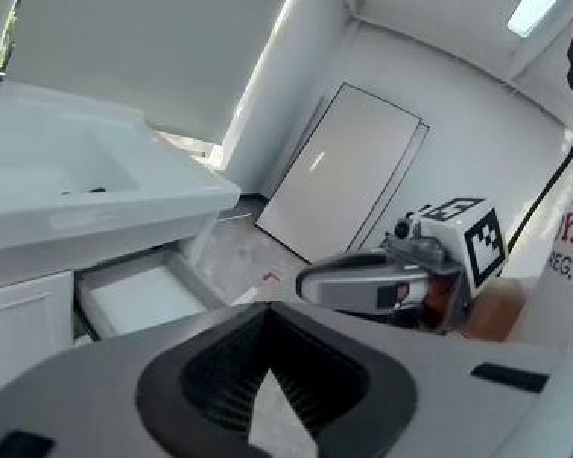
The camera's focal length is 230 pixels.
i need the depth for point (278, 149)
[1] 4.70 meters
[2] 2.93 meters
2

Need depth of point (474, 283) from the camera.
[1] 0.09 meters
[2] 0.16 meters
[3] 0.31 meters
2

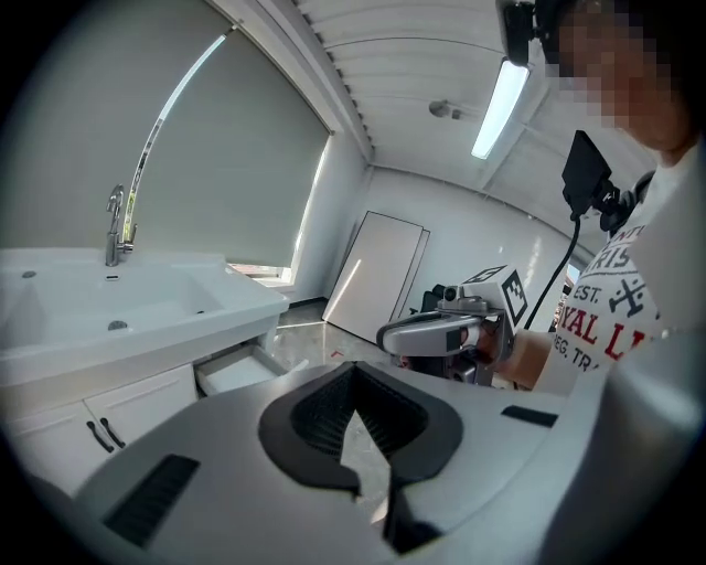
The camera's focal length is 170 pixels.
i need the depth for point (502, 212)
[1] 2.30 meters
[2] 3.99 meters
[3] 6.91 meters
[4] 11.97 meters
1

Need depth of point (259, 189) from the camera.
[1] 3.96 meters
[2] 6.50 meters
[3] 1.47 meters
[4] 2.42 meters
3

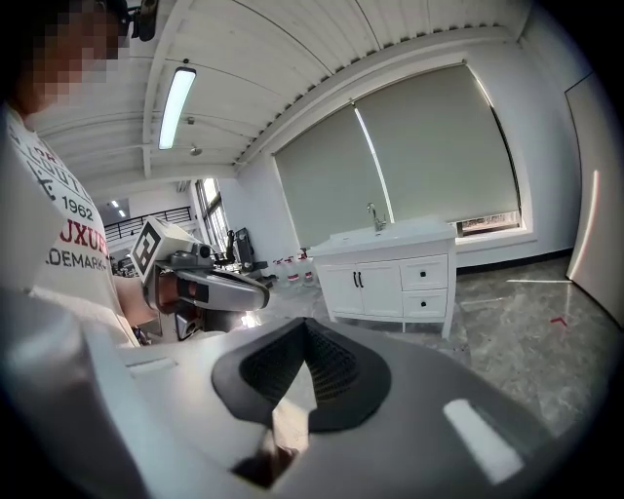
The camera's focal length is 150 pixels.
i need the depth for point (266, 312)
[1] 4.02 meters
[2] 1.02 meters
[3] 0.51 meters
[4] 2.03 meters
4

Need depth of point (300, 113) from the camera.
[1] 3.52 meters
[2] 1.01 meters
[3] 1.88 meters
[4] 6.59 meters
3

